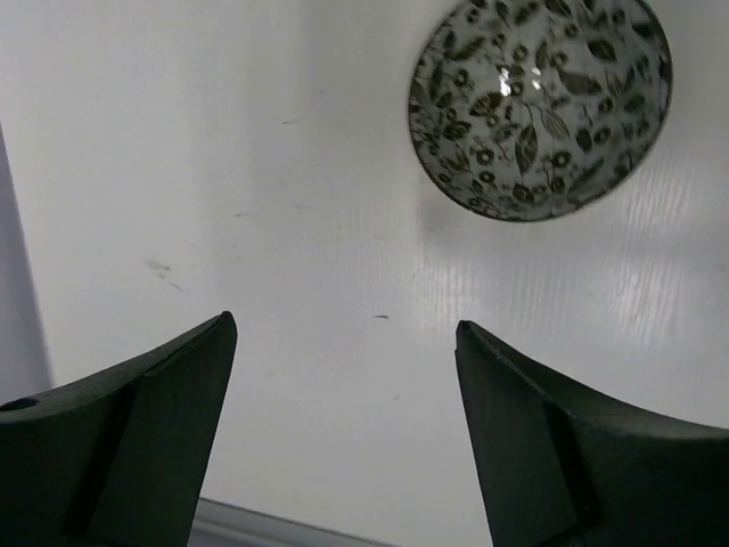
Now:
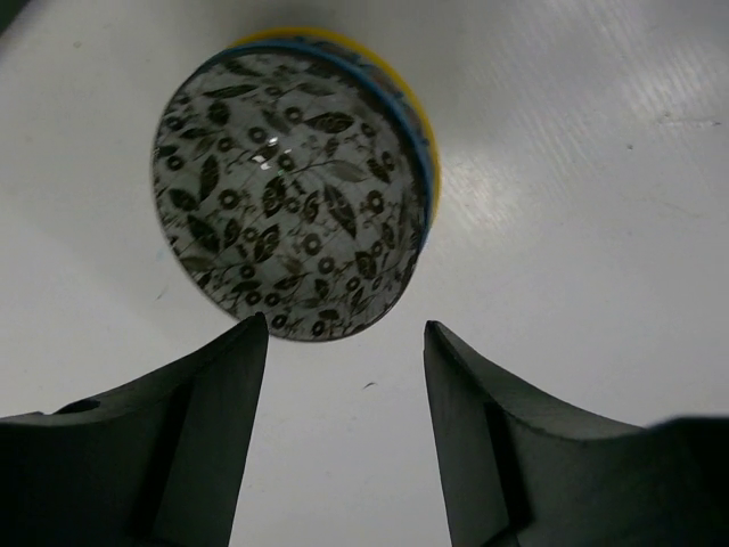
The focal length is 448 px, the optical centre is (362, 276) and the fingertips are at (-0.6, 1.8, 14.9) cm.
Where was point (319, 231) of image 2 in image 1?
[496, 152]
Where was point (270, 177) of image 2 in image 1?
[496, 90]
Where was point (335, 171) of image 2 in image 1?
[546, 120]
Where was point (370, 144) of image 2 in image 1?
[596, 117]
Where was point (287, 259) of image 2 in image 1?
[461, 152]
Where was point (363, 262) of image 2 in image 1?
[520, 193]
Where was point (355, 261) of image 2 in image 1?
[513, 189]
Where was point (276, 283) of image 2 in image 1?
[447, 158]
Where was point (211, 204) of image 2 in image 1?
[452, 68]
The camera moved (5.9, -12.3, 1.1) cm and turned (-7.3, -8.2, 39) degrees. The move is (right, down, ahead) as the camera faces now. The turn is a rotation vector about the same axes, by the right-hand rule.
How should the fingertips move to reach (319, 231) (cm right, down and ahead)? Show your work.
Same point in image 1: (496, 152)
Lens distortion: small
Corrected for the turn = (496, 152) rotated by (7.3, 8.2, -39) degrees = (433, 0)
Parallax in y = 0 − 231 = -231 px
Pixels from centre = 0 − 276 = -276 px
Depth = (focal length × move down − pixels from centre × move ahead) ÷ parallax = (448 × (-12.3) − (-276) × 1.1) ÷ (-231) = (-5510.4 − (-303.6)) ÷ (-231) = -5206.8 ÷ (-231) = 22.5 cm
Right of the camera = (x − centre x) × depth ÷ focal length = (319 − 362) × 22.5 ÷ 448 = -2.2 cm
Down from the camera = (y − centre y) × depth ÷ focal length = (231 − 276) × 22.5 ÷ 448 = -2.3 cm
From the fingertips = (right, down, depth) − fingertips = (-2.2, -2.3, 22.5) − (-0.6, 1.8, 14.9) = (-1.6, -4.1, 7.6) cm
Is that point where the fingertips would close? no
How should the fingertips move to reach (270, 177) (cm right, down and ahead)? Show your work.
Same point in image 1: (496, 90)
Lens distortion: small
Corrected for the turn = (496, 90) rotated by (7.3, 8.2, -39) degrees = (390, -56)
Parallax in y = -56 − 177 = -233 px
Pixels from centre = -56 − 276 = -332 px
Depth = (focal length × move down − pixels from centre × move ahead) ÷ parallax = (448 × (-12.3) − (-332) × 1.1) ÷ (-233) = (-5510.4 − (-365.2)) ÷ (-233) = -5145.2 ÷ (-233) = 22.1 cm
Right of the camera = (x − centre x) × depth ÷ focal length = (270 − 362) × 22.1 ÷ 448 = -4.5 cm
Down from the camera = (y − centre y) × depth ÷ focal length = (177 − 276) × 22.1 ÷ 448 = -4.9 cm
From the fingertips = (right, down, depth) − fingertips = (-4.5, -4.9, 22.1) − (-0.6, 1.8, 14.9) = (-3.9, -6.7, 7.2) cm
Is that point where the fingertips would close? no
